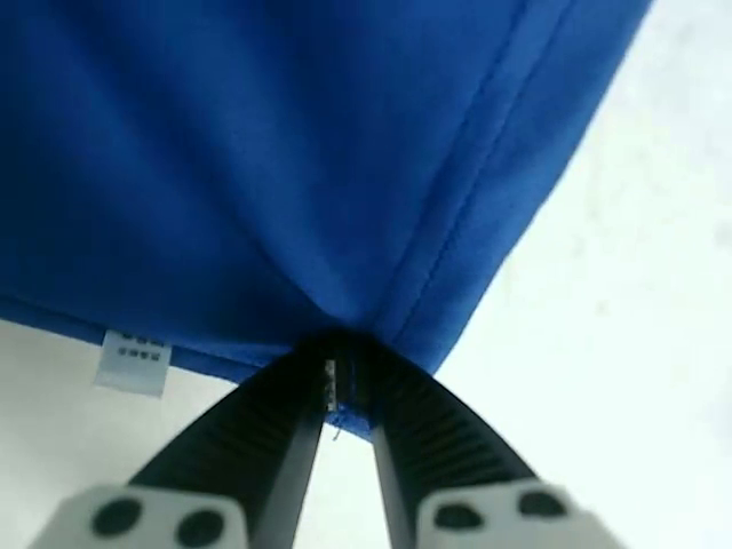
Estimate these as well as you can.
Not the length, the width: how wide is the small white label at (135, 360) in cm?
~1.6 centimeters
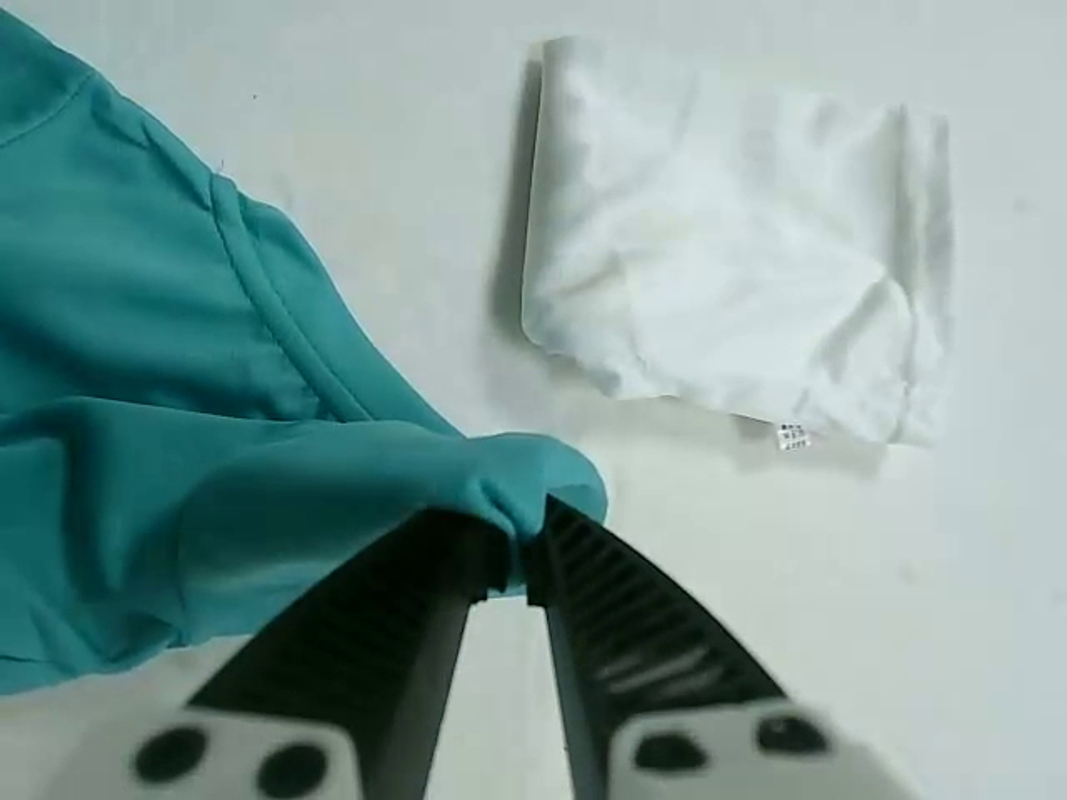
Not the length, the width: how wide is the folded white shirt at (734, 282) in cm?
~15.5 centimeters
